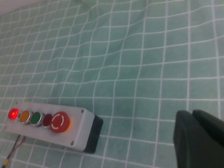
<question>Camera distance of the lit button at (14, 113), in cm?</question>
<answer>It's 44.3 centimeters away.</answer>
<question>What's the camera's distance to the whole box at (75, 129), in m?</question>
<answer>About 0.372 meters from the camera.</answer>
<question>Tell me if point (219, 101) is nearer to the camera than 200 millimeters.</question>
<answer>No.</answer>
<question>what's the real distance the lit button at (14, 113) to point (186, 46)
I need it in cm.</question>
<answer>Looks like 37.6 centimeters.</answer>
